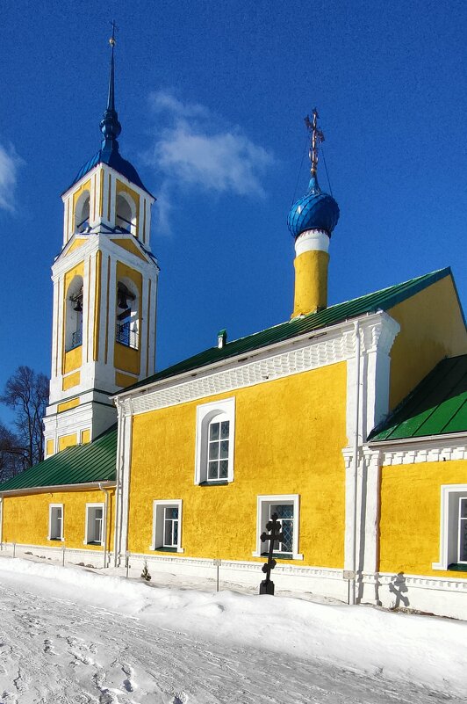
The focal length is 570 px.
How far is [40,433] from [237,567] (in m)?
28.3

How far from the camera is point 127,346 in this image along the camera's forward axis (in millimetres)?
19875

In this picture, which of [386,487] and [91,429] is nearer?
[386,487]

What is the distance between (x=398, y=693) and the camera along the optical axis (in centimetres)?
489

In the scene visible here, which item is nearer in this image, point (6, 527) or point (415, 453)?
point (415, 453)

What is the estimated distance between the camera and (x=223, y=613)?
299 inches

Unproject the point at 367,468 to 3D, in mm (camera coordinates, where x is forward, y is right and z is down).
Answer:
(8953, 2101, 1833)

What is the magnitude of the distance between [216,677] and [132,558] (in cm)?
860

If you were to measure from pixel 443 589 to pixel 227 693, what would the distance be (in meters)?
4.23

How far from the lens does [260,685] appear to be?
4.99 m

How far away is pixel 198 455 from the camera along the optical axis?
477 inches

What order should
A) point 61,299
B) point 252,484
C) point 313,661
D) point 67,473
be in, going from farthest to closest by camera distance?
point 61,299 > point 67,473 > point 252,484 > point 313,661

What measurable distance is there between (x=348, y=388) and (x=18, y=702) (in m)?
6.56

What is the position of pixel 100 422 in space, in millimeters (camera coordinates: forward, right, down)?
(18344, -4277, 2259)

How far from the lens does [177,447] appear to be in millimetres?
12719

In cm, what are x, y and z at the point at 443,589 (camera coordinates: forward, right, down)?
(779, 287, 324)

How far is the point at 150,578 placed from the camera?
40.2 feet

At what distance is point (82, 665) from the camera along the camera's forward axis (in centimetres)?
546

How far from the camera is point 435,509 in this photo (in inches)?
316

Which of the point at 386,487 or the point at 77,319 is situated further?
the point at 77,319

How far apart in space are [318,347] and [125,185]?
13.1 meters

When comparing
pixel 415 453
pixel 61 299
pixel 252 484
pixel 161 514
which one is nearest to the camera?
pixel 415 453

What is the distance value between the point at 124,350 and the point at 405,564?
13.4 metres
